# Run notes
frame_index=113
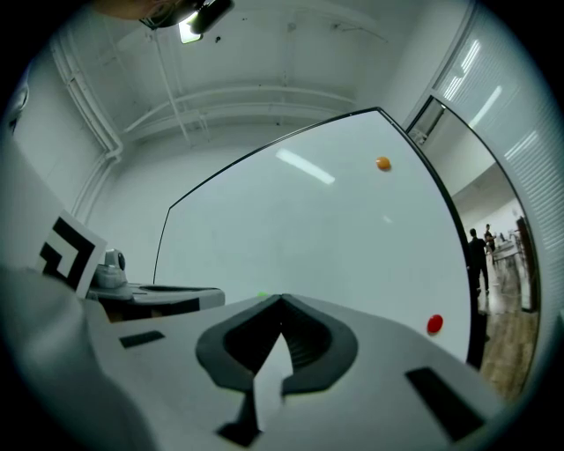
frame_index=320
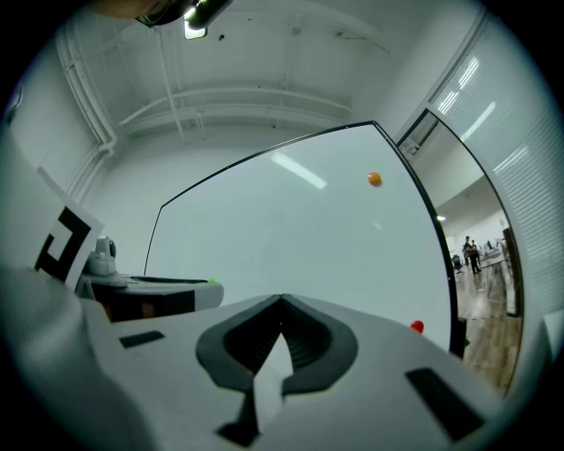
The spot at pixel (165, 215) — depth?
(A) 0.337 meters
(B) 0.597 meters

(B) 0.597 meters

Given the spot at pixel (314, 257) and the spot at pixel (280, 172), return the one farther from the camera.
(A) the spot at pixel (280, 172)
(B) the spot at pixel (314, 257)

(A) the spot at pixel (280, 172)

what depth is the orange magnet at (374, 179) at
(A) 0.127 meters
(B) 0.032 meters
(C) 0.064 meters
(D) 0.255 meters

(D) 0.255 meters

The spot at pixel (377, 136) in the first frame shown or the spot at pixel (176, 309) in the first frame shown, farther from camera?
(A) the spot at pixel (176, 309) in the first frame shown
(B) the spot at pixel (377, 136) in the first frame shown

(B) the spot at pixel (377, 136) in the first frame shown

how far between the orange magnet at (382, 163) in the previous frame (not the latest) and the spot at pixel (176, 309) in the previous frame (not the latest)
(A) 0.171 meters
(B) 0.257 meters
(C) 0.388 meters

(C) 0.388 meters

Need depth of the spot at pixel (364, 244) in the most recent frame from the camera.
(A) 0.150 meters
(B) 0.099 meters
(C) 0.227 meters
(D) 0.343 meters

(C) 0.227 meters

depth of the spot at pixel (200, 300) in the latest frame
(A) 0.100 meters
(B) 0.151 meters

(A) 0.100 meters

